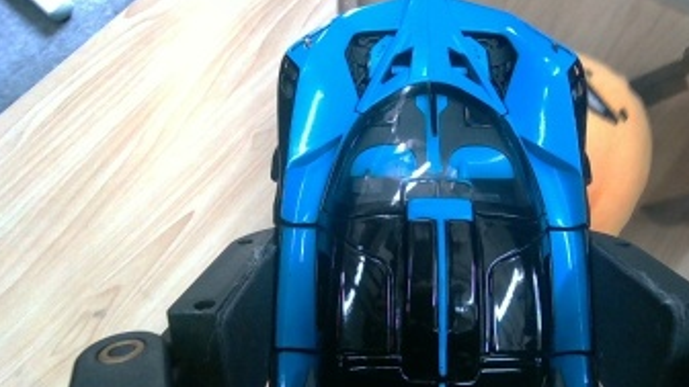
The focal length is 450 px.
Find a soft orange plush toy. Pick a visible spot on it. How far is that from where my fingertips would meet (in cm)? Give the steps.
Where the fingertips would meet: pixel (423, 273), depth: about 11.4 cm
Soft orange plush toy: pixel (620, 132), depth: about 21.4 cm
Ahead = object depth - fingertip depth = 21.4 - 11.4 = 10.0 cm
Right of the fingertips: about 10.4 cm
Down from the fingertips: about -6.2 cm
Total distance = sqrt(ahead^2 + right^2 + down^2) = sqrt(10.0^2 + 10.4^2 + (-6.2)^2) = 15.7 cm
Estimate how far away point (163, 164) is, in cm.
33.8
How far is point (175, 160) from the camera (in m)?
0.337
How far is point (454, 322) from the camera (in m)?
0.079
